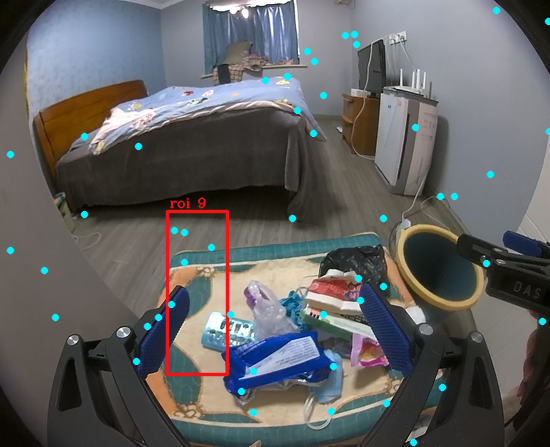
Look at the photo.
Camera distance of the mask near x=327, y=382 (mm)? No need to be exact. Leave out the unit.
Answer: 237
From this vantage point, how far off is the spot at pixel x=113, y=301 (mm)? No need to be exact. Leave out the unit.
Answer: 305
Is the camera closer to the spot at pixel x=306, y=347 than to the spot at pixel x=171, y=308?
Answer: nope
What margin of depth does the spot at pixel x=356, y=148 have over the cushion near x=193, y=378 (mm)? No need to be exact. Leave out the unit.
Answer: 1309
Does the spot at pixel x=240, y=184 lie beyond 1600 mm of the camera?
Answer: nope
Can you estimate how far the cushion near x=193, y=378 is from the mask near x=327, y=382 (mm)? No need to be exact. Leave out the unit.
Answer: 209
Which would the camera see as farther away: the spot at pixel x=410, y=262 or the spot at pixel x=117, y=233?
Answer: spot at pixel x=117, y=233
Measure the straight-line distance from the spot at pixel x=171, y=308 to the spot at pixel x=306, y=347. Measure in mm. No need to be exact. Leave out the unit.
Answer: 216
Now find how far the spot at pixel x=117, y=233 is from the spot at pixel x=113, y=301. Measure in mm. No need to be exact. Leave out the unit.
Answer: 866
